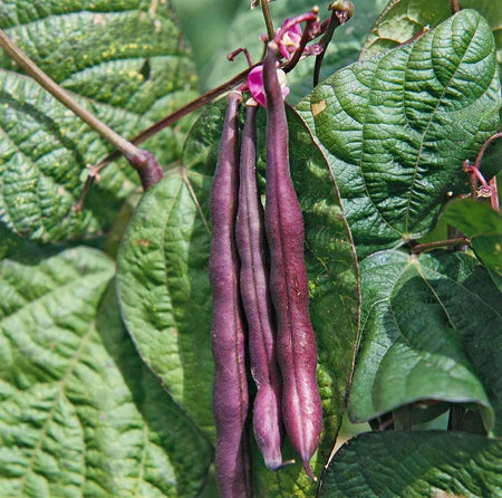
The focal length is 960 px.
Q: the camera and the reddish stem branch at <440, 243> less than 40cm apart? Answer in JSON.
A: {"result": true}
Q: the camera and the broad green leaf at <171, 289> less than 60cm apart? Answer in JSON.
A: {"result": true}
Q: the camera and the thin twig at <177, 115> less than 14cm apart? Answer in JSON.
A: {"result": false}
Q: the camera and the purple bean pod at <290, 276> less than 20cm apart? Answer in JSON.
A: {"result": false}
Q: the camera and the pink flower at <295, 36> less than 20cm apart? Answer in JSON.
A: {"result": false}
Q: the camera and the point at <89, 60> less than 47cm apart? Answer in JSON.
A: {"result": true}
